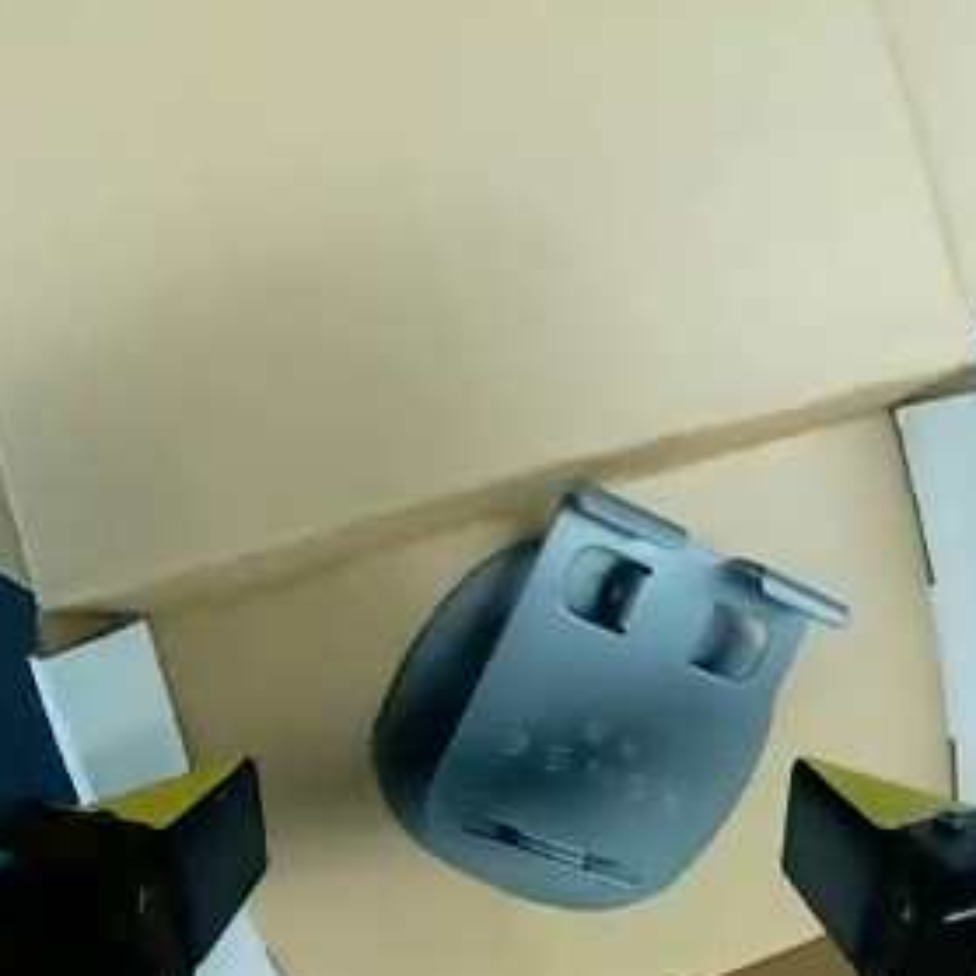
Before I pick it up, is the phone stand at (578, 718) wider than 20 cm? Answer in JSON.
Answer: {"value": false}
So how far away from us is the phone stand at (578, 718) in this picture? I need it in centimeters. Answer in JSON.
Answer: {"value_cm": 14.5}
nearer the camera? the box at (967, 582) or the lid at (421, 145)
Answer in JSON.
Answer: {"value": "lid"}
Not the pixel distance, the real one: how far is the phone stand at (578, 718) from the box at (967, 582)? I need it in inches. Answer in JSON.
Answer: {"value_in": 4.1}
